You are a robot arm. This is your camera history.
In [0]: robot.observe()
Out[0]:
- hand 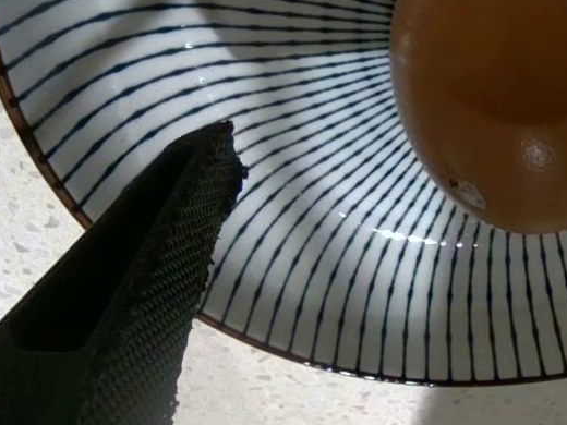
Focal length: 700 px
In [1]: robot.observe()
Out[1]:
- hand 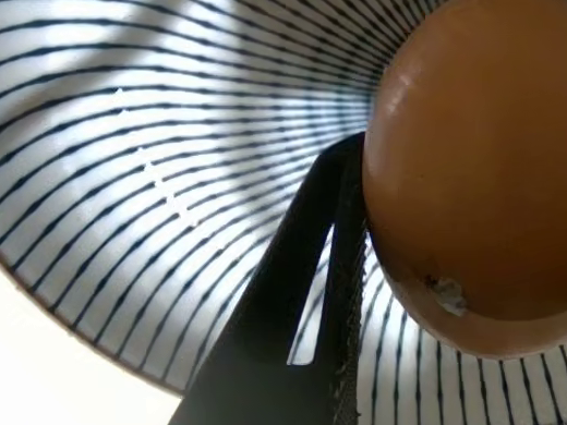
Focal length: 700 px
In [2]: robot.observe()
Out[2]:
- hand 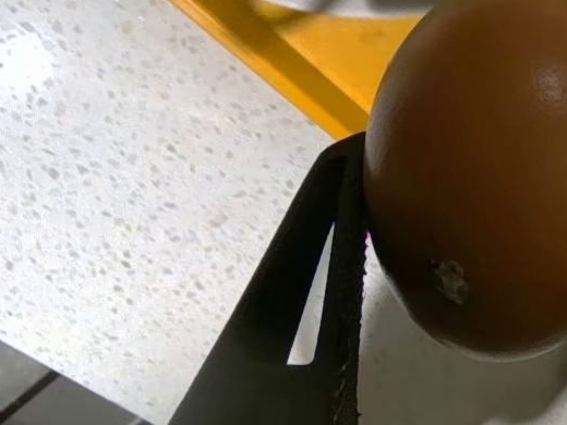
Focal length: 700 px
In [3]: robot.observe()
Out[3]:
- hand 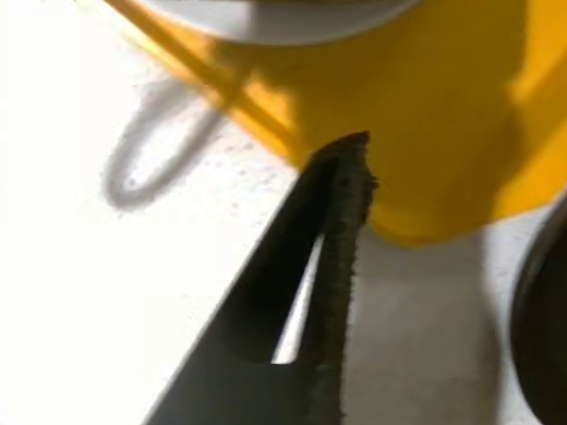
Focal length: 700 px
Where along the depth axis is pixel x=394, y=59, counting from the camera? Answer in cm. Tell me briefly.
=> From the viewpoint of this photo, pixel x=394, y=59 is 33.5cm away.
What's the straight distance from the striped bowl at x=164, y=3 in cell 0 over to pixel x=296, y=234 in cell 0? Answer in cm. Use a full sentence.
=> A straight line from the striped bowl at x=164, y=3 in cell 0 to pixel x=296, y=234 in cell 0 would be 6.1cm long.
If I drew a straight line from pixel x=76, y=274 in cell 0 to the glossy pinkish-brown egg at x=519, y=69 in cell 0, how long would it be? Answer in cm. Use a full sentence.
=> From pixel x=76, y=274 in cell 0 to the glossy pinkish-brown egg at x=519, y=69 in cell 0 it is 6.6cm.
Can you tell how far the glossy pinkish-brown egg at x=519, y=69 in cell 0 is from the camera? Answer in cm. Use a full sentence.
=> Measured from the camera, the glossy pinkish-brown egg at x=519, y=69 in cell 0 is 9.8cm away.
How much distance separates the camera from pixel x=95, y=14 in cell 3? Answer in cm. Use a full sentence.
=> From the look of it, pixel x=95, y=14 in cell 3 is 31.7cm from the camera.
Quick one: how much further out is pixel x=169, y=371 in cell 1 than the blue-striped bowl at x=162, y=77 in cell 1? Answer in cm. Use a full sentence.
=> Depth-wise, pixel x=169, y=371 in cell 1 exceeds the blue-striped bowl at x=162, y=77 in cell 1 by 3.2cm.
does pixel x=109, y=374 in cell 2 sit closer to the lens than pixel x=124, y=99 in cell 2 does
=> no
